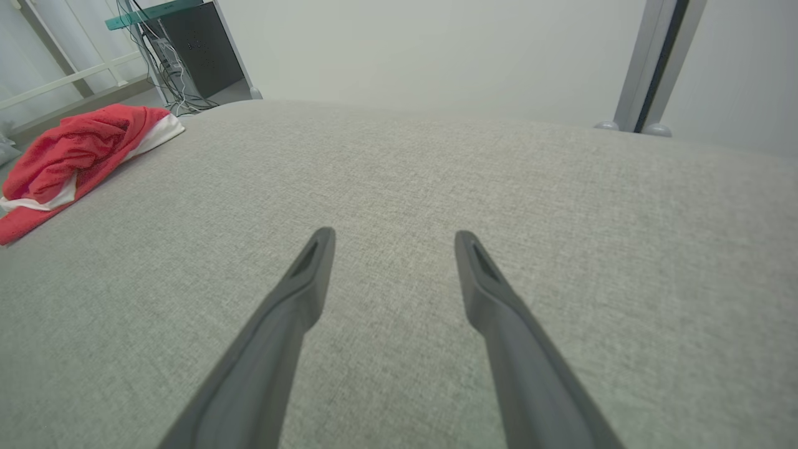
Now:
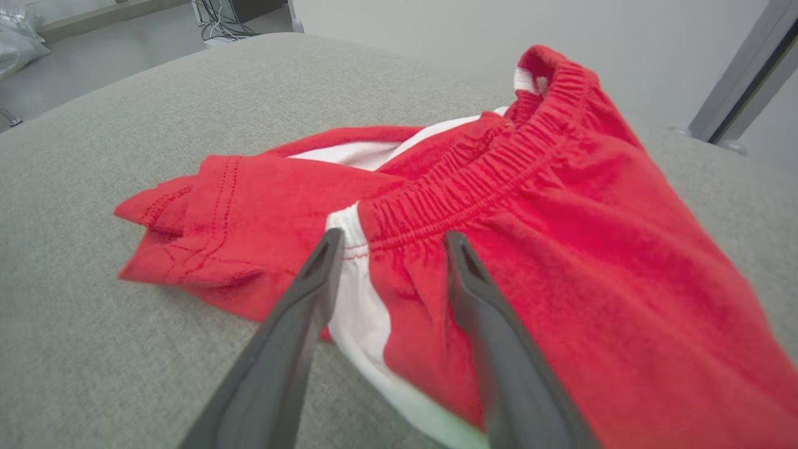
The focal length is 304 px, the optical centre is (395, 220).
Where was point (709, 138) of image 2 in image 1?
[634, 126]
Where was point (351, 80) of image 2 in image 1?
[292, 133]
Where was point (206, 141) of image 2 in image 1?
[160, 208]
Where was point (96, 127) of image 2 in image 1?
[62, 213]
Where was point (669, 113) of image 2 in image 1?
[593, 110]
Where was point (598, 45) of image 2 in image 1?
[517, 65]
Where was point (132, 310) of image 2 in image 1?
[94, 365]
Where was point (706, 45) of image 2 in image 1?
[607, 47]
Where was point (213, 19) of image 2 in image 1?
[178, 98]
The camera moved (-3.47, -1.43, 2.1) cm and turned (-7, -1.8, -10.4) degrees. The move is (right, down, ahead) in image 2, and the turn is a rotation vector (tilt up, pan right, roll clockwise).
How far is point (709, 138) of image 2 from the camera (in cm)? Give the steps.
In image 1: (634, 126)
Lens distortion: too large to triangulate
Estimated depth: about 40.9 cm
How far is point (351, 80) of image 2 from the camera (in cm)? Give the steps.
In image 1: (292, 133)
Lens distortion: small
With the camera's turn undone = (292, 133) rotated by (7, 1.8, 10.4) degrees = (319, 75)
Parallax in x = 319 - 351 = -32 px
Pixels from centre = 319 - 395 = -76 px
Depth = (focal length * move right - pixels from centre * move ahead) / parallax = (304 * (-3.47) - (-76) * 2.1) / (-32) = (-1054.88 - (-159.6)) / (-32) = -895.28 / (-32) = 28.0 cm
